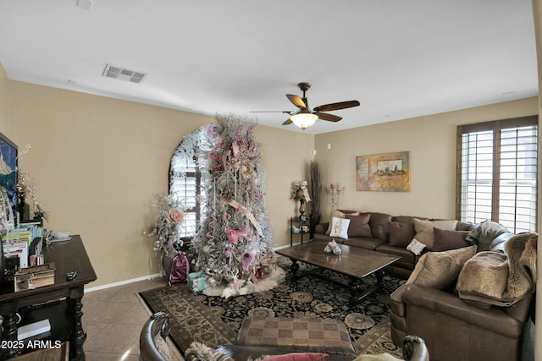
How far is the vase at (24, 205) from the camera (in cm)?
261.9
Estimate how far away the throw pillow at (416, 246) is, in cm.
391.2
